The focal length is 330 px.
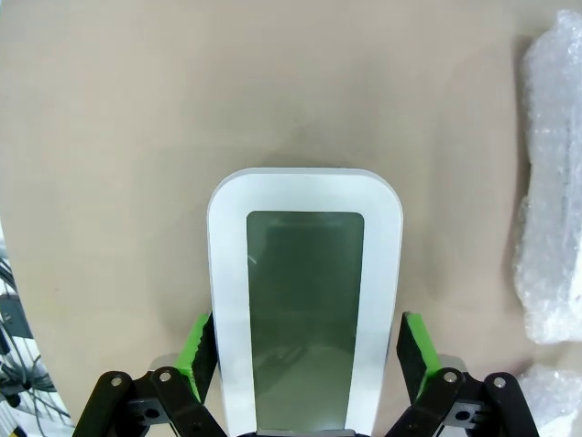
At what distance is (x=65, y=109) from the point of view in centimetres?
15.0

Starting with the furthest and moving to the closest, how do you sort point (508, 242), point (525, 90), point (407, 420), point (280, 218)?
1. point (508, 242)
2. point (525, 90)
3. point (280, 218)
4. point (407, 420)

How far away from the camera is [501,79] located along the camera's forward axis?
14.0cm

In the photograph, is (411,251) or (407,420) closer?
(407,420)

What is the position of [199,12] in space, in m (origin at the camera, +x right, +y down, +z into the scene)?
(-0.046, -0.103, 0.139)

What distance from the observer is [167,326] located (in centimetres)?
17.2

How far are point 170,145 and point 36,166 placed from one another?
0.311 ft

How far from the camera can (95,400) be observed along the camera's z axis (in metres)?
0.076

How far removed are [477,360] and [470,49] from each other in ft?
0.596

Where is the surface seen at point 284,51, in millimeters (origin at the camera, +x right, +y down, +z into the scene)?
(-3, -79, 143)

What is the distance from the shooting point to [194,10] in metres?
0.139

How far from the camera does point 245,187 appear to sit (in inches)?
4.34

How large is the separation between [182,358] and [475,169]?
15.8 centimetres

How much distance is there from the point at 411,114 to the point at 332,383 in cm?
12.7

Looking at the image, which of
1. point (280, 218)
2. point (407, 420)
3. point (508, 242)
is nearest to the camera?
point (407, 420)

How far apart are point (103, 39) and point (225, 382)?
184mm

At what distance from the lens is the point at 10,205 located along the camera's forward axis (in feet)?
0.531

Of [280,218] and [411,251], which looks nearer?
[280,218]

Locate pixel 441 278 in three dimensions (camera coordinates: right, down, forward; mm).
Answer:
(80, 31, 162)

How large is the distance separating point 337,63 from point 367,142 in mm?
40

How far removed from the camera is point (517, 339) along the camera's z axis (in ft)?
0.554

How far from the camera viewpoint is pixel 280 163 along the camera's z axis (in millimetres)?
153
